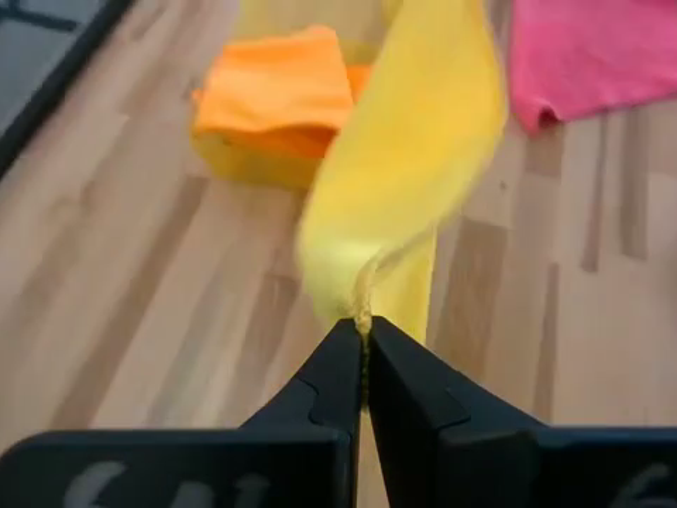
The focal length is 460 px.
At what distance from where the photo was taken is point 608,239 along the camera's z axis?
0.459 metres

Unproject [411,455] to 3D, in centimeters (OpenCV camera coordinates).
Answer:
(1.1, 3.1, 7.0)

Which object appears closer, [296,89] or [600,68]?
[296,89]

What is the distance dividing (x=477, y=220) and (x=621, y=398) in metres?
0.199

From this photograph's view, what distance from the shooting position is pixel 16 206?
469 millimetres

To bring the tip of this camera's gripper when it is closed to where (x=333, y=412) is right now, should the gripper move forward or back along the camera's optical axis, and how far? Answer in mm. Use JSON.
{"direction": "back", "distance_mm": 47}

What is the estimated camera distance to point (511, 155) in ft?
1.646

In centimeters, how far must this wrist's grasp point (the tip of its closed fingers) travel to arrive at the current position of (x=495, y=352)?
33.4

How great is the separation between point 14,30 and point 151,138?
189.6 cm

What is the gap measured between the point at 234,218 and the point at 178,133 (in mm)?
135

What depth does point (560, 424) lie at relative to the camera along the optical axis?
0.383 meters

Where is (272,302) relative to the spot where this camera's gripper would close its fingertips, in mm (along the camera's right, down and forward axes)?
(-67, 25, 316)

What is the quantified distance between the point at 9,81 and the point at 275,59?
1.776 m

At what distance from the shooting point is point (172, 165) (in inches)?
19.43

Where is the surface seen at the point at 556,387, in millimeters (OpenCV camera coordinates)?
(185, 114, 396)

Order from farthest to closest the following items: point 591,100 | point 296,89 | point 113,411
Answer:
1. point 591,100
2. point 296,89
3. point 113,411

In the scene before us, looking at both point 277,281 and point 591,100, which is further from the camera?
point 591,100

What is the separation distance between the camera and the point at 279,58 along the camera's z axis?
0.466 m

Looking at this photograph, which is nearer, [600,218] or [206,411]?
[206,411]

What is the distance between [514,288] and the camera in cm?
43.5

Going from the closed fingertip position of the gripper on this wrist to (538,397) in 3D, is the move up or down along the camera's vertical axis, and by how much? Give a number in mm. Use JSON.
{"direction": "down", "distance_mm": 101}

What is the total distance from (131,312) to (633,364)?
453 millimetres

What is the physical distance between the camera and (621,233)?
1.515ft

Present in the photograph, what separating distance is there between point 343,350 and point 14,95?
2.077 meters

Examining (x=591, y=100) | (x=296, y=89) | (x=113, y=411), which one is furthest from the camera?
(x=591, y=100)

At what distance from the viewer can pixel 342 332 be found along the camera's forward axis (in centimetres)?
9.6

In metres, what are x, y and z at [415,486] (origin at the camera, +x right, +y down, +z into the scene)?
(0.011, 0.035, 0.069)
